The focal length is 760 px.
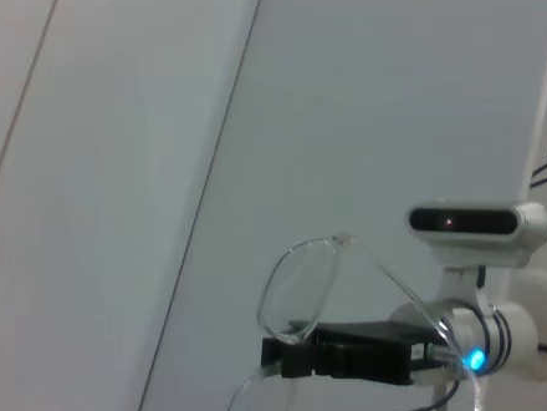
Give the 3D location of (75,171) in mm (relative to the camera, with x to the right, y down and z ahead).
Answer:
(-198, -34, 751)

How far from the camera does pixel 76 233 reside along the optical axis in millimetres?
772

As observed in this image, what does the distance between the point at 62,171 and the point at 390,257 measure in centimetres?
41.9

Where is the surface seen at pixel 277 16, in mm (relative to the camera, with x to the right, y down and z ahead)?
(6, -262, 1061)

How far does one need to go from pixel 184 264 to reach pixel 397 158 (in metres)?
0.313

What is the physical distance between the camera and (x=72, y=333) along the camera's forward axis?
0.796m

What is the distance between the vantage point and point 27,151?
2.218 ft

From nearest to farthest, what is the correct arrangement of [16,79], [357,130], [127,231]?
1. [16,79]
2. [127,231]
3. [357,130]

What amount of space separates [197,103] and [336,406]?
1.369 feet

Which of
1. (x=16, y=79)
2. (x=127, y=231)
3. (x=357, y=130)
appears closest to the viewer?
(x=16, y=79)

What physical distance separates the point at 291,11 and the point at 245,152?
0.679ft

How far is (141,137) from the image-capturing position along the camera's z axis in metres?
0.863

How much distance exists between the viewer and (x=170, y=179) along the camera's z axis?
94.7 cm

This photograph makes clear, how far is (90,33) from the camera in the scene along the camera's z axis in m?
0.736

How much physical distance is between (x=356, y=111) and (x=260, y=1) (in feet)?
0.732

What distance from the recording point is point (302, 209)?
0.989m

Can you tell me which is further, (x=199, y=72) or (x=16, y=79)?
(x=199, y=72)

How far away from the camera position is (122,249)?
864 millimetres

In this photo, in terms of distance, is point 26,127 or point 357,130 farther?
point 357,130

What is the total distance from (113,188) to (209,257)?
0.734 feet

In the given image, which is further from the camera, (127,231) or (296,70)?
(296,70)

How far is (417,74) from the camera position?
98.0 cm

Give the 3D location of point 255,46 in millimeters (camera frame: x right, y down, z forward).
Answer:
(-25, -222, 1062)
